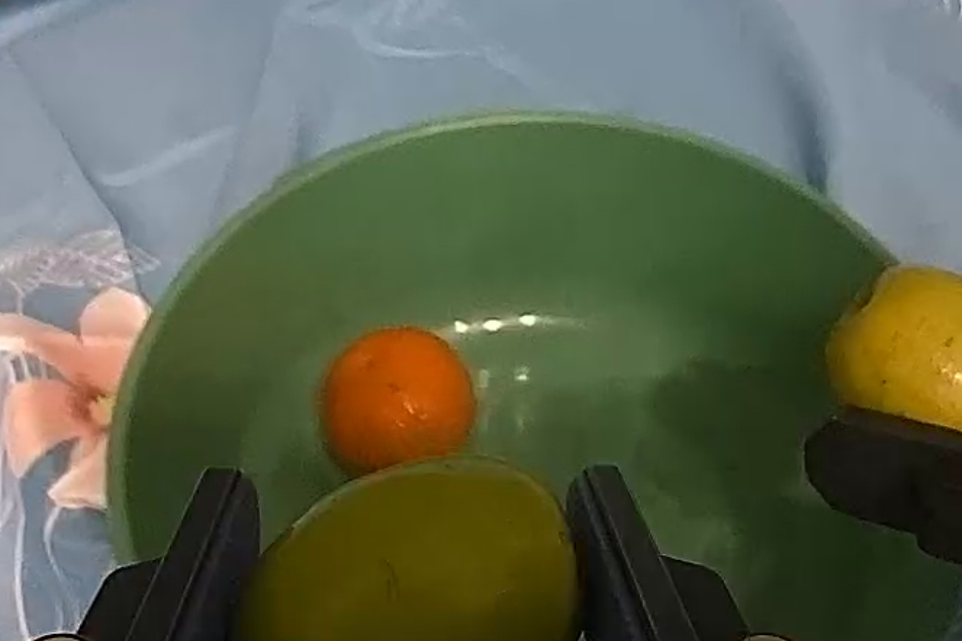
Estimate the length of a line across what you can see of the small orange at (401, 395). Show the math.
Actual size: about 4.5 cm
Edge pixels: (320, 414), (471, 379)
Size in the image = sqrt((471 - 320)^2 + (414 - 379)^2) = 155 px
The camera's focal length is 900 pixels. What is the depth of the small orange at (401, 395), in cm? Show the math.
Distance = focal length * actual size / size in the image = 900 * 4.5 / 155 = 26.1 cm
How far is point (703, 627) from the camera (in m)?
0.083
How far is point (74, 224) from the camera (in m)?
0.343
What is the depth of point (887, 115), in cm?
40.5
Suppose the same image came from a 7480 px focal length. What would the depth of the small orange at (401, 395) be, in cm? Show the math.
Distance = focal length * actual size / size in the image = 7480 * 4.5 / 155 = 217.2 cm
